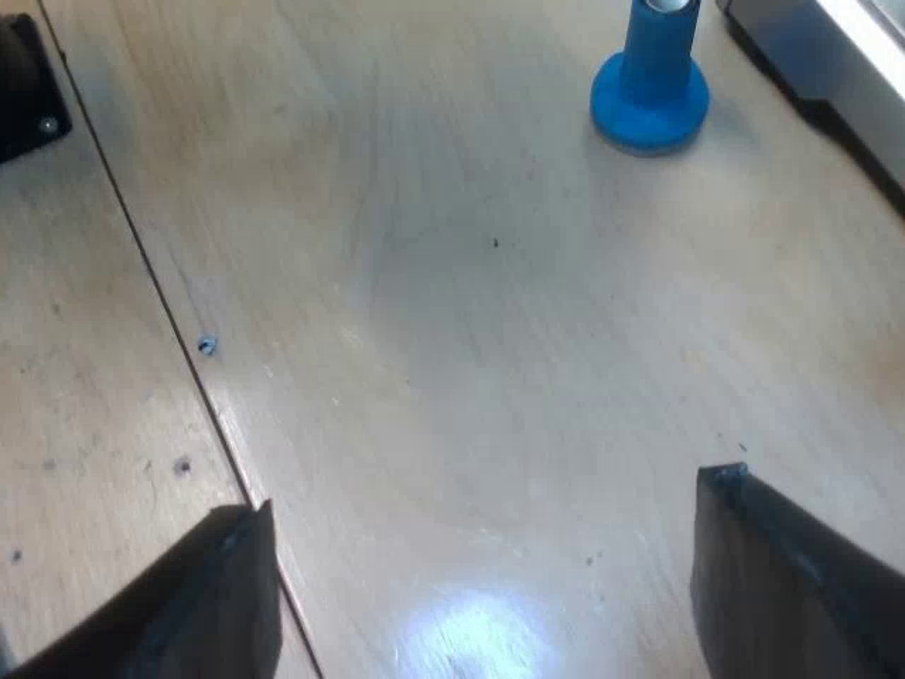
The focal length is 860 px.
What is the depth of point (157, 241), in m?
0.382
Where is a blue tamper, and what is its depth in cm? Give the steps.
Pixel: (651, 85)
Edge pixels: (594, 77), (703, 77)
Size in the image = 703 - 594 = 109 px
Real size ≈ 4.6 cm
Depth = focal length * real size / size in the image = 860 * 4.6 / 109 = 36.3 cm
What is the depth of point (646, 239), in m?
0.365
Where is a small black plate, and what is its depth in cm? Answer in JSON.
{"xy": [28, 92], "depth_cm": 40.7}
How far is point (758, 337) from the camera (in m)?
0.345
